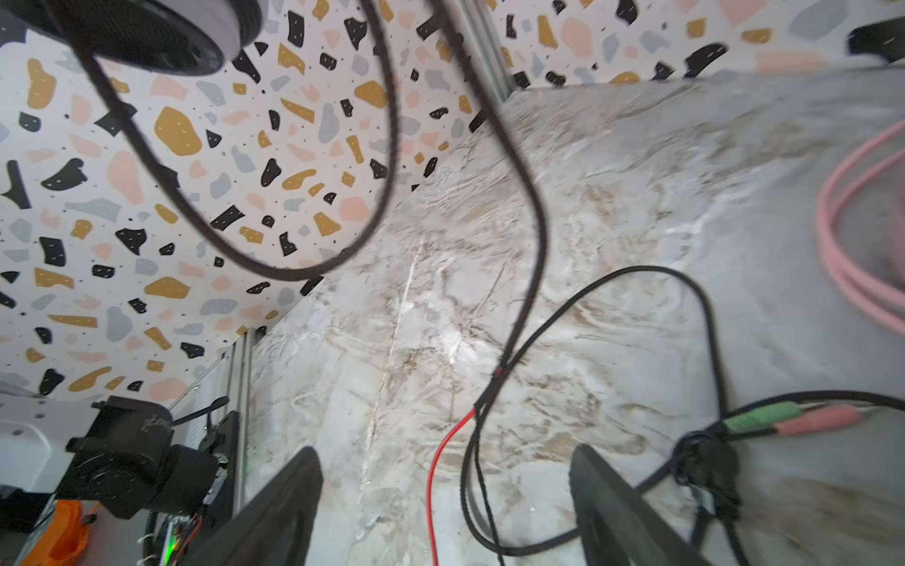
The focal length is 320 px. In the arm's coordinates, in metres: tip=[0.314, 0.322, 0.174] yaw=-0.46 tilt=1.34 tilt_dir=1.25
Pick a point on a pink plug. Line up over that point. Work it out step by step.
Pink plug: at (818, 425)
Spot straight below the gripper: (576, 556)
Offset right in the picture ≈ 0.140 m
Offset up in the picture ≈ 0.038 m
Picture right, in the arm's axes = (cos(yaw), sin(yaw)) = (cos(-0.46), sin(-0.46)) = (0.896, -0.444)
Picture up, in the arm's axes = (-sin(yaw), cos(yaw)) = (0.444, 0.896)
Move = offset right * picture right + offset up * picture up = 0.140 * (0.896, -0.444) + 0.038 * (0.444, 0.896) = (0.142, -0.028) m
New position = tip + move = (0.314, 0.322) + (0.142, -0.028) = (0.456, 0.294) m
Length of the move = sqrt(0.142^2 + (-0.028)^2) = 0.145 m
Lined up before moving (within 0.02 m)? 0.145 >= 0.02, so no
